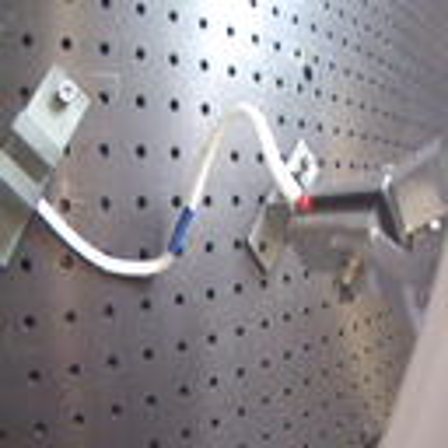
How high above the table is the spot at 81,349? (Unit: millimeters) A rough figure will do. 0
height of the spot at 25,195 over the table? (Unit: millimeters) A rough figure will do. 27
